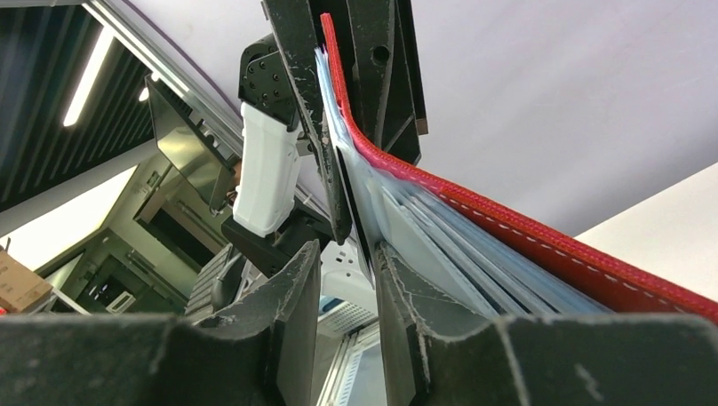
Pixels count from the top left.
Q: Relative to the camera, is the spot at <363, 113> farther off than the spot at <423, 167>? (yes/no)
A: no
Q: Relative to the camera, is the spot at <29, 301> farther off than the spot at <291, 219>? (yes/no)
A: yes
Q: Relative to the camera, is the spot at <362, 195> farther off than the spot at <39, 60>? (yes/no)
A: no
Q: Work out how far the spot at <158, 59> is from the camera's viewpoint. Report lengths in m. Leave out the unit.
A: 0.71
